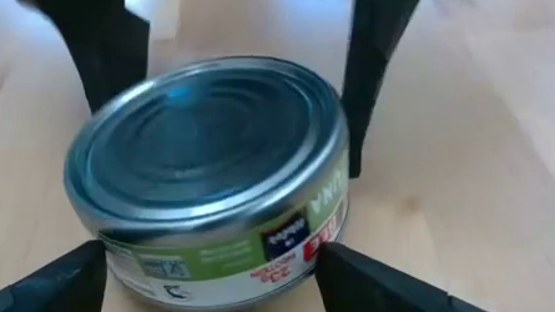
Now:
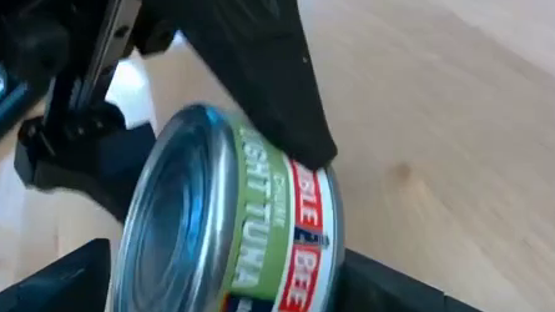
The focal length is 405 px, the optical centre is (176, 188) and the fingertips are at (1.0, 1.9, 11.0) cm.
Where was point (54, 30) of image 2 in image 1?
out of view
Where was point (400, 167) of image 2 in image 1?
[413, 200]
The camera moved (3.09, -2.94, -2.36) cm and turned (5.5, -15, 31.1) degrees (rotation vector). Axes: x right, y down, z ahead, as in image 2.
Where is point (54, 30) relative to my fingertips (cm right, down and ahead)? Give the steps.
In image 1: out of view, so can't triangulate
Depth ≈ 13.5 cm
Right of the camera = (x − centre x) × depth / focal length = (54 − 176) × 13.5 / 405 = -4.1 cm
Down from the camera = (y − centre y) × depth / focal length = (30 − 188) × 13.5 / 405 = -5.3 cm
From the fingertips = (right, down, depth) − fingertips = (-4.1, -5.3, 13.5) − (1.0, 1.9, 11.0) = (-5.1, -7.2, 2.5) cm
Between the fingers? no
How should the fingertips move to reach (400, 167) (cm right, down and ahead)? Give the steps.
In image 1: (413, 200)
Lens distortion: small
Without the rotation = (413, 200) rotated by (-5.5, 15, -31.1) degrees = (551, 61)
Parallax in x = 551 − 400 = 151 px
Pixels from centre = 551 − 176 = 375 px
Depth = (focal length × move right − pixels from centre × move ahead) / parallax = (405 × 3.09 − 375 × (-2.36)) / 151 = (1251.45 − (-885)) / 151 = 2136.45 / 151 = 14.1 cm
Right of the camera = (x − centre x) × depth / focal length = (400 − 176) × 14.1 / 405 = 7.8 cm
Down from the camera = (y − centre y) × depth / focal length = (167 − 188) × 14.1 / 405 = -0.7 cm
From the fingertips = (right, down, depth) − fingertips = (7.8, -0.7, 14.1) − (1.0, 1.9, 11.0) = (6.8, -2.6, 3.1) cm
Between the fingers? no
